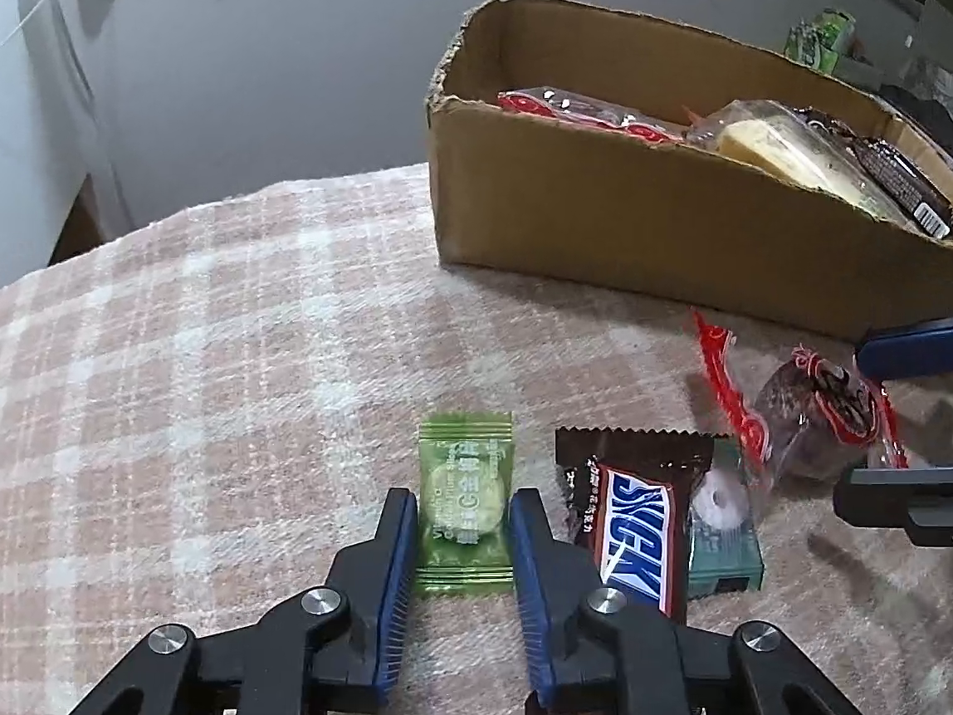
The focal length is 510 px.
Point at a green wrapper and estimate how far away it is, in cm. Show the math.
Location: (466, 452)
Edge pixels: (464, 413), (464, 593)
Size in the image = 593 − 413 = 180 px
True size ≈ 4.7 cm
Depth = focal length × true size ÷ size in the image = 510 × 4.7 ÷ 180 = 13.3 cm
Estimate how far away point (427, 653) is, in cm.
10.6
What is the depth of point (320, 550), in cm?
12.1
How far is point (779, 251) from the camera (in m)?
0.139
